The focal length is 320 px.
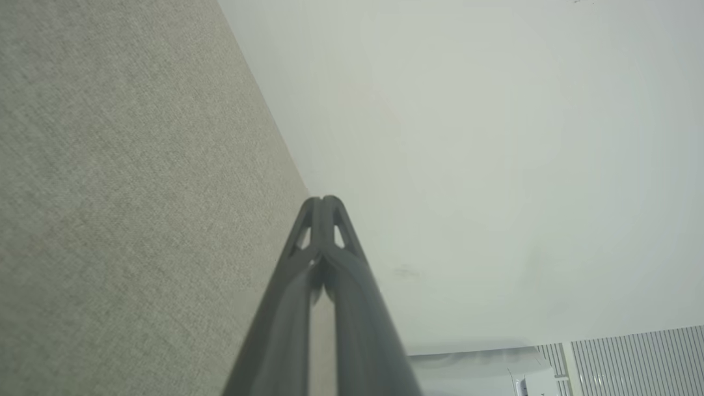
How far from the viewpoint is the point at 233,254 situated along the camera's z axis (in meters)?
0.257

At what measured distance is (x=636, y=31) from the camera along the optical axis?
535mm

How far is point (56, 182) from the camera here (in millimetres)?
137

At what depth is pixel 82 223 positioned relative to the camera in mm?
146

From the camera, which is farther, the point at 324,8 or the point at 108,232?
the point at 324,8

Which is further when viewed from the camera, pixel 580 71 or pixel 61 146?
pixel 580 71

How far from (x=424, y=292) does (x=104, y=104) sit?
37.34 inches

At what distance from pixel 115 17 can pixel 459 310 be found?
3.545 feet

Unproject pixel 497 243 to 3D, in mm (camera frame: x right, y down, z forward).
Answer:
(374, 117, 851)

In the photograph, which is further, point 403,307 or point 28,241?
point 403,307

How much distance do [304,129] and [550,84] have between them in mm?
475

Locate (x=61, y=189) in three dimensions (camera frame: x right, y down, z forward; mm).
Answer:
(-134, -4, 139)

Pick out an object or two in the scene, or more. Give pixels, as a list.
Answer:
- white washing machine (482, 382)
- slatted panel (657, 370)

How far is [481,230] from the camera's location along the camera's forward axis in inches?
32.37

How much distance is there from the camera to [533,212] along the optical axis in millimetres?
786

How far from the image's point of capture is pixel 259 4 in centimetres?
51.5

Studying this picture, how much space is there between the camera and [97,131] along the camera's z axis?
0.527 ft

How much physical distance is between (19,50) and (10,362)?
0.132 metres
